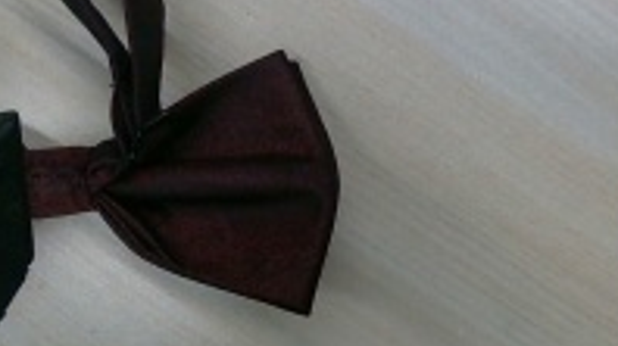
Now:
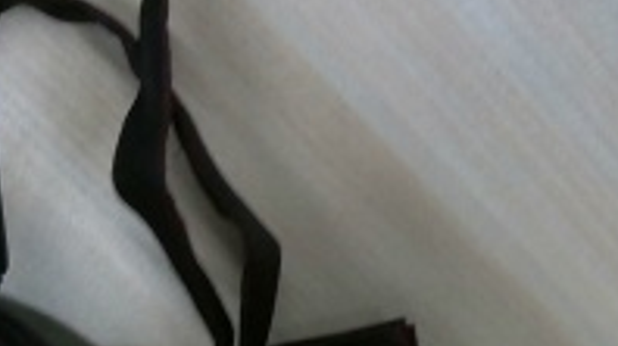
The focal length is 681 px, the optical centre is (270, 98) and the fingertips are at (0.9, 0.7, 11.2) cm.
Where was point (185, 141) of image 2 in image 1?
out of view
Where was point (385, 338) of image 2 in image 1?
[268, 68]
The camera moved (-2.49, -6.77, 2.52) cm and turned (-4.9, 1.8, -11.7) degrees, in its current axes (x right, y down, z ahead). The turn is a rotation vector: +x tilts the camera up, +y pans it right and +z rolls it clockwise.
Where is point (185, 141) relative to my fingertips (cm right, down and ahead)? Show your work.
Match in image 1: out of view, so can't triangulate
Depth ≈ 13.5 cm
Right of the camera = (x - centre x) × depth / focal length = (185 - 270) × 13.5 / 681 = -1.7 cm
Down from the camera = (y - centre y) × depth / focal length = (141 - 98) × 13.5 / 681 = 0.9 cm
From the fingertips = (right, down, depth) - fingertips = (-1.7, 0.9, 13.5) - (0.9, 0.7, 11.2) = (-2.6, 0.2, 2.3) cm
Would closing now pinch that exact spot? no
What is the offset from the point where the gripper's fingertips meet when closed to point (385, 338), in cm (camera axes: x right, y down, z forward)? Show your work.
Match in image 1: (268, 68)
Lens distortion: small
Corrected for the turn = (268, 68) rotated by (4.9, -1.8, 11.7) degrees = (259, 8)
Disparity in y = 8 - 338 = -330 px
Pixels from centre = 8 - 98 = -90 px
Depth = (focal length × move down - pixels from centre × move ahead) / disparity = (681 × (-6.77) - (-90) × 2.52) / (-330) = (-4610.37 - (-226.8)) / (-330) = -4383.57 / (-330) = 13.3 cm
Right of the camera = (x - centre x) × depth / focal length = (385 - 270) × 13.3 / 681 = 2.2 cm
Down from the camera = (y - centre y) × depth / focal length = (338 - 98) × 13.3 / 681 = 4.7 cm
From the fingertips = (right, down, depth) - fingertips = (2.2, 4.7, 13.3) - (0.9, 0.7, 11.2) = (1.3, 4.0, 2.1) cm
Would closing now pinch that exact spot? no
